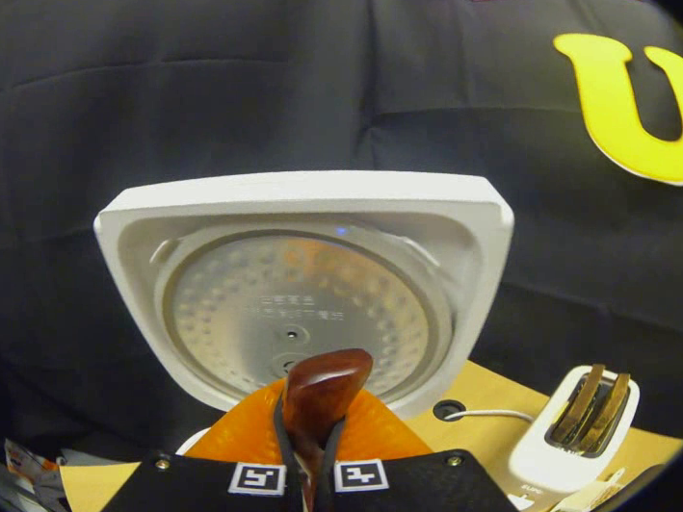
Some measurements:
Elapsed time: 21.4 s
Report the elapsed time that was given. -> The elapsed time is 21.4 s.
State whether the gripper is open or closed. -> Closed around a brown object
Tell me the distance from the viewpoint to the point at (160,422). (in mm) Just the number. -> 664
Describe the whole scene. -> A gripper with orange fingers and black-and-white square markers reaches toward a white appliance with its lid raised, showing a round metal plate inside the lid. To the right, a white toaster holding two brown slices sits on a light wooden surface. A dark cloth hangs behind everything, with a yellow letter-shaped decoration at the upper right.
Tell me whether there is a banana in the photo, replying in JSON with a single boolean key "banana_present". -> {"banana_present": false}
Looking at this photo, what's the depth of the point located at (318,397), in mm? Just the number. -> 93
